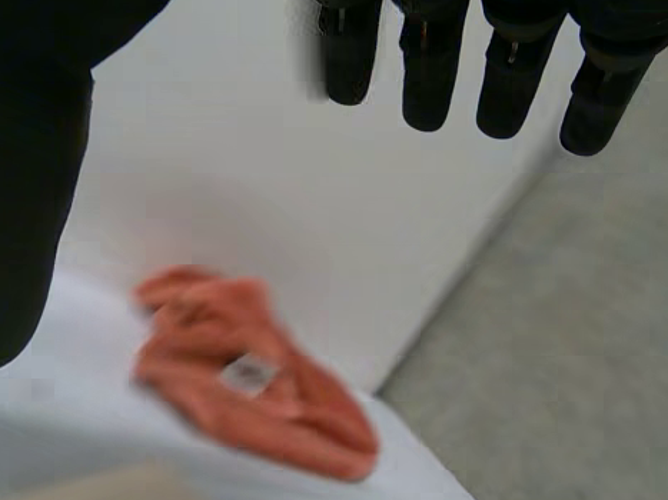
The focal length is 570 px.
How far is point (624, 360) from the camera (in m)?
0.677
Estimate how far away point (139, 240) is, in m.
0.653
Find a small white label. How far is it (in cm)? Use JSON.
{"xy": [248, 376], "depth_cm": 52.2}
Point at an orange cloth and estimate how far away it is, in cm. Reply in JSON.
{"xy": [305, 422], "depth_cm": 57.2}
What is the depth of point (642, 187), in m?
0.733
